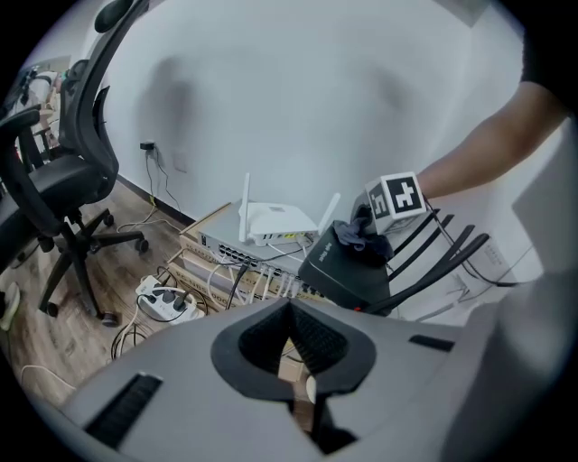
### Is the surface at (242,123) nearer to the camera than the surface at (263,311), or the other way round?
surface at (263,311)

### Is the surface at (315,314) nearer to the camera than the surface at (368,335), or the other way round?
surface at (368,335)

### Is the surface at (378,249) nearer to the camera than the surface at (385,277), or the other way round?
surface at (385,277)

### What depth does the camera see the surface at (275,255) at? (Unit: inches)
10.4

